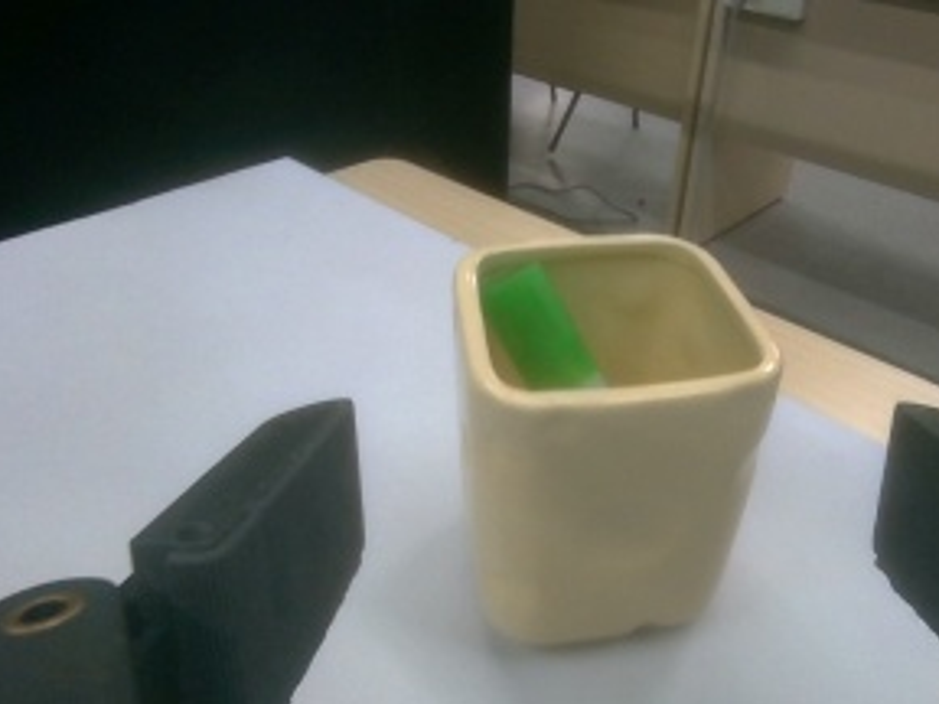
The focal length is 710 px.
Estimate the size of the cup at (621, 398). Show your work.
Real span ≈ 13.1 cm
Edges: (612, 236), (635, 629)
Span in pixels = √((635 - 612)² + (629 - 236)²) = 394 px
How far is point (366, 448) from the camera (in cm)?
31.5
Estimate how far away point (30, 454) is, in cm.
30.1
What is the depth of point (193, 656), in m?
0.064
